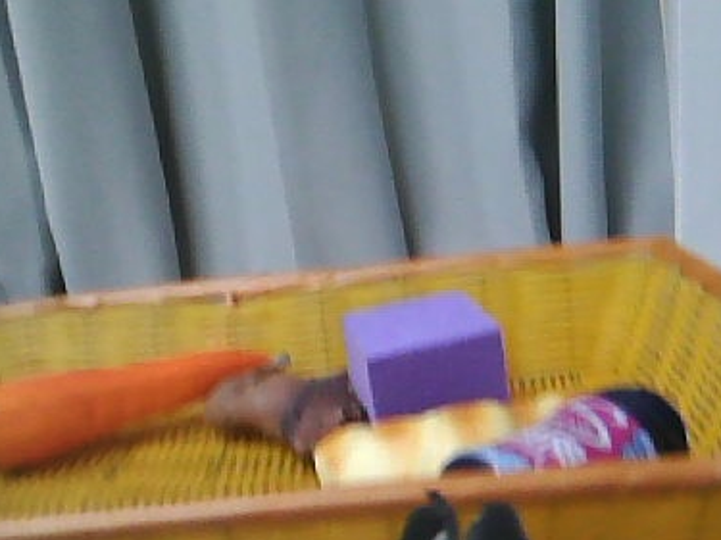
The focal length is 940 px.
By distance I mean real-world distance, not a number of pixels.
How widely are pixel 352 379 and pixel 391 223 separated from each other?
25.1 centimetres

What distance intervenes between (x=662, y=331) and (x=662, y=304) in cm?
1.5

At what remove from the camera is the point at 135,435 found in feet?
1.549

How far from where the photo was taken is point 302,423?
0.402 metres

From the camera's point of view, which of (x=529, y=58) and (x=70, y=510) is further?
(x=529, y=58)

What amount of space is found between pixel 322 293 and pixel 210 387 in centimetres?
7.8

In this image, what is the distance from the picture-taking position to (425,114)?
0.662 m

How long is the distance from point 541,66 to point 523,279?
20.3cm

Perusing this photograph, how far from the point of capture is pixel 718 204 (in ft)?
2.105

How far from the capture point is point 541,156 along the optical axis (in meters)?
0.640

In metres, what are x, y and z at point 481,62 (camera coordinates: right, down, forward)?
(0.081, -0.138, 0.629)

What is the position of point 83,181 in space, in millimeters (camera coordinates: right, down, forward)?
(-180, -57, 648)

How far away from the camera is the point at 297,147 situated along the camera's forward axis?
2.088ft

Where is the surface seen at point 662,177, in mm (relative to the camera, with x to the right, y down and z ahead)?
(211, -65, 647)

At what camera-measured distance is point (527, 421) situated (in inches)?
13.30

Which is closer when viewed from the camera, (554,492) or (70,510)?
(554,492)

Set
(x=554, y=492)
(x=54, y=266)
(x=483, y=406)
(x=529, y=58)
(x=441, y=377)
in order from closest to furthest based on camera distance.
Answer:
1. (x=554, y=492)
2. (x=483, y=406)
3. (x=441, y=377)
4. (x=529, y=58)
5. (x=54, y=266)

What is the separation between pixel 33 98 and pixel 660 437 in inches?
18.90

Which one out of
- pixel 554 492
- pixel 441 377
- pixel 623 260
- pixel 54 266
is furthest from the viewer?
pixel 54 266

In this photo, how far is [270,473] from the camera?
41.1 cm

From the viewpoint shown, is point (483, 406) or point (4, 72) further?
point (4, 72)

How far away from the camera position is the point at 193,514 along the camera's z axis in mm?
235

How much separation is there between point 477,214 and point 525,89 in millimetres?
94
